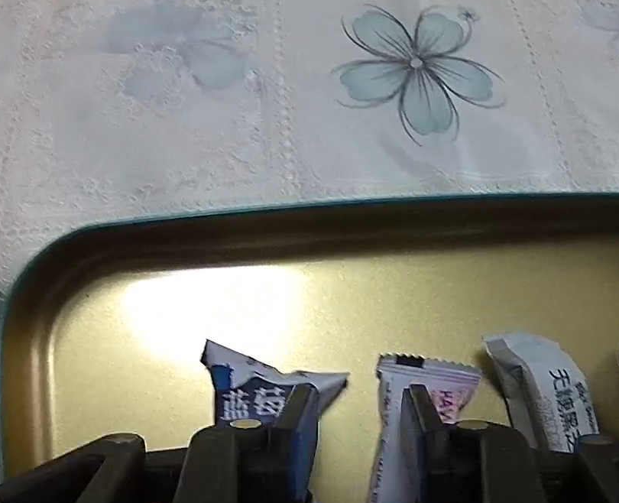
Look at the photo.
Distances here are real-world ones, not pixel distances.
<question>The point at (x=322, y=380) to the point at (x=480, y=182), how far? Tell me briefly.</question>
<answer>approx 4.3 inches</answer>
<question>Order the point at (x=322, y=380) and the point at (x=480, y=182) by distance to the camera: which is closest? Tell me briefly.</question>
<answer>That would be the point at (x=322, y=380).</answer>
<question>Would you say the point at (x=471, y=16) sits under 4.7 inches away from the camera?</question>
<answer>No</answer>
